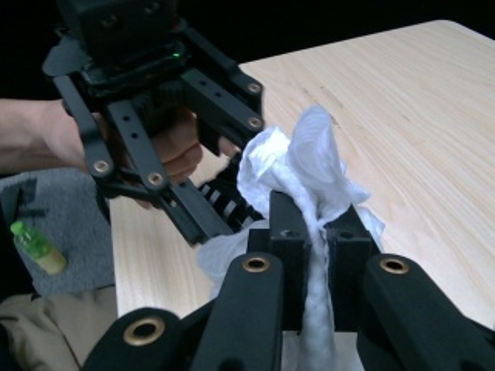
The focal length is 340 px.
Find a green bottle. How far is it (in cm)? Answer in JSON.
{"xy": [34, 243], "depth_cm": 95.2}
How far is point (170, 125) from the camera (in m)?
0.193
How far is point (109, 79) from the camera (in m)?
0.148
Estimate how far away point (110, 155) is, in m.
0.140
